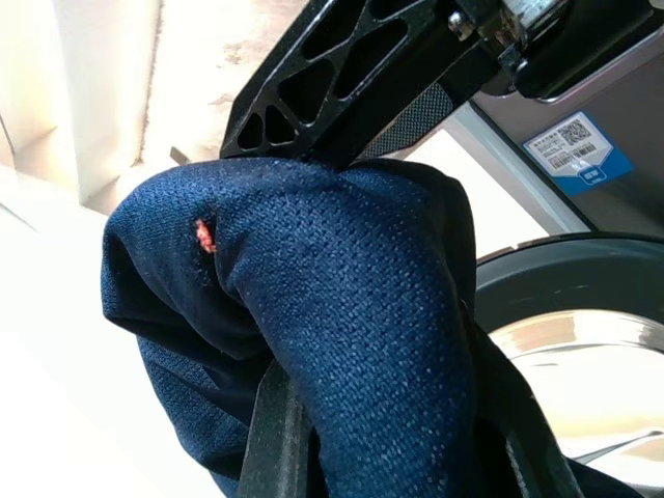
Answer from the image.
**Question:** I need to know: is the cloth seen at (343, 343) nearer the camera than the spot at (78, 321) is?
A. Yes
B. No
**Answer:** A.

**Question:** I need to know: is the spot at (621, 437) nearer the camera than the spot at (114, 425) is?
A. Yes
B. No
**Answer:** A.

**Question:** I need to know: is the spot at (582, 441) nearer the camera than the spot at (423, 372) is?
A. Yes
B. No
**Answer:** B.

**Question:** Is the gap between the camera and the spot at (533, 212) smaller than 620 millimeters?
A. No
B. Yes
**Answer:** B.

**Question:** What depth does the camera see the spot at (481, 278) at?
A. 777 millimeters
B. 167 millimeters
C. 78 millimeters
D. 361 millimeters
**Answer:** D.

